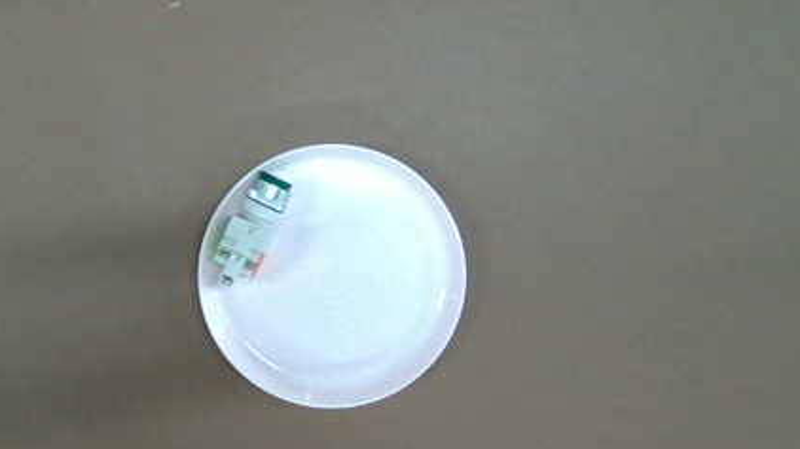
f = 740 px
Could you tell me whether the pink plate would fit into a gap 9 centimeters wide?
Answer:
no
